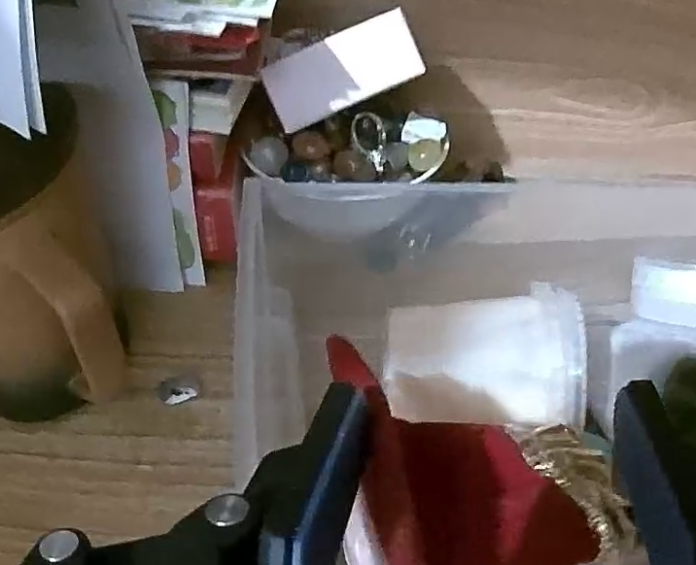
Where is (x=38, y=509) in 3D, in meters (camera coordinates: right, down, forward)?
(-0.128, 0.089, 0.203)

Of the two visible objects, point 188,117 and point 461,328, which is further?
point 188,117

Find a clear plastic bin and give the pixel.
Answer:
(261, 298)

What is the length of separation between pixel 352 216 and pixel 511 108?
6.80 inches

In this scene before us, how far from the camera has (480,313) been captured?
0.199 meters

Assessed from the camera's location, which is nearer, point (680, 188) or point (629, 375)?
point (629, 375)

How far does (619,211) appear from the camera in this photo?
0.812 feet

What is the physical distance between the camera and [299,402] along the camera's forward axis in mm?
244

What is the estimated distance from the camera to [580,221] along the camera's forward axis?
25.0 cm

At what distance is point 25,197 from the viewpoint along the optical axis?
0.169m

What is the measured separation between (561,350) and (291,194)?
115mm

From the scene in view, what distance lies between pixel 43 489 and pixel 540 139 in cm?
34.5

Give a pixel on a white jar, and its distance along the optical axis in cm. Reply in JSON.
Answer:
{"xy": [688, 317], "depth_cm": 22.2}

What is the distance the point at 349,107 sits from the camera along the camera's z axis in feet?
0.930

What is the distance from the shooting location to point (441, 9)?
1.011 ft

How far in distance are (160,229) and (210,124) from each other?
5.8 centimetres

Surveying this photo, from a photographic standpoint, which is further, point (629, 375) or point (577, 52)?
point (577, 52)

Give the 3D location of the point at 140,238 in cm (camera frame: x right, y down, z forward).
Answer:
(-9.9, -1.9, 27.0)

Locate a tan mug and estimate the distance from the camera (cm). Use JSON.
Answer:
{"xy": [8, 288], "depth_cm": 17.6}

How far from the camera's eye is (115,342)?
7.34 inches
